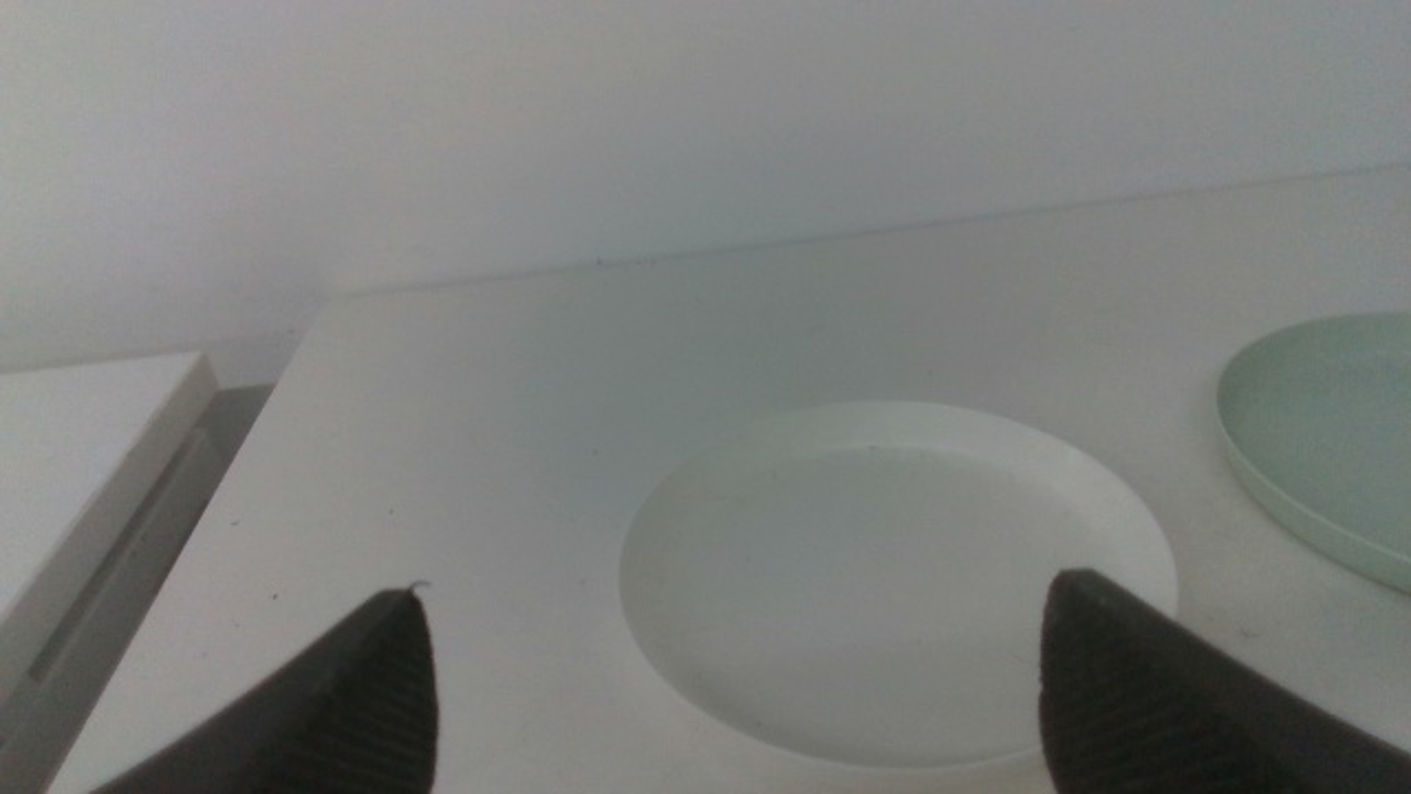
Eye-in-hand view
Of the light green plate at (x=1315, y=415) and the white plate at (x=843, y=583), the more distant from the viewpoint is the light green plate.
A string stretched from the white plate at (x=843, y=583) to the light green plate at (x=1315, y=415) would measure 21.3 centimeters.
